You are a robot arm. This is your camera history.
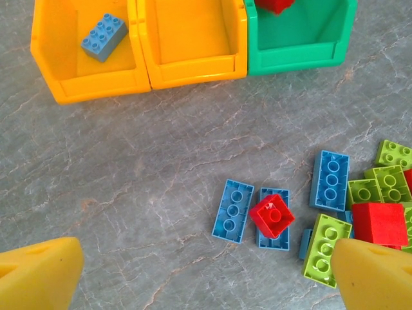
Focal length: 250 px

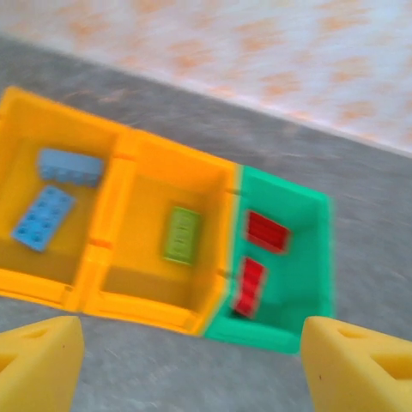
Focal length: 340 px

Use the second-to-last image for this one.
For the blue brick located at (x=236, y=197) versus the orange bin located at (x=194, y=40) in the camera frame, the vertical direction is down.
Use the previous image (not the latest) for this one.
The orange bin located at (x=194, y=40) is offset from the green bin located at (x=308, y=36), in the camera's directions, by 16.1 centimeters to the left, 0.2 centimeters down and 0.8 centimeters forward.
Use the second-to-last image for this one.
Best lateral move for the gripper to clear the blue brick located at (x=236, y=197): left.
